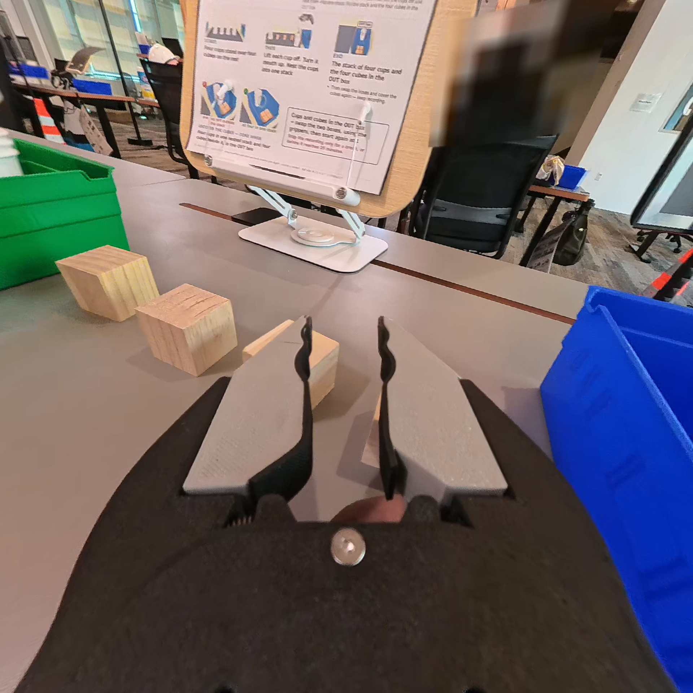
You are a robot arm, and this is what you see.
Between the surface at (x=120, y=366) and the surface at (x=40, y=53), how far is it?

About 7333 mm.

Could you estimate how far the surface at (x=594, y=183) is from the camera?

About 4852 mm.

Give the depth of the surface at (x=442, y=353) relative to the camera.

About 307 mm.

